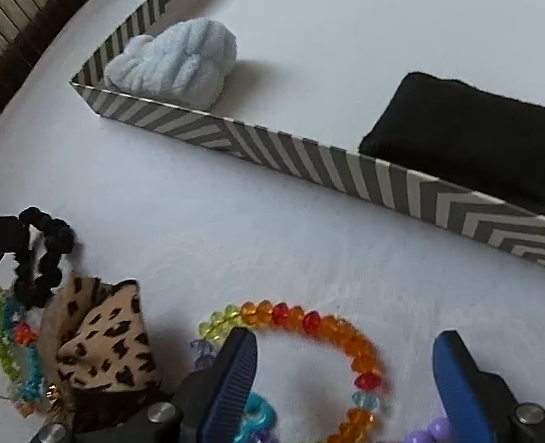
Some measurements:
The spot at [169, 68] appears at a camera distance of 194 millimeters.
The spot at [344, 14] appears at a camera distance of 222 millimeters.
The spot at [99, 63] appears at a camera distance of 241 millimeters.
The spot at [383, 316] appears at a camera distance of 137 millimeters.
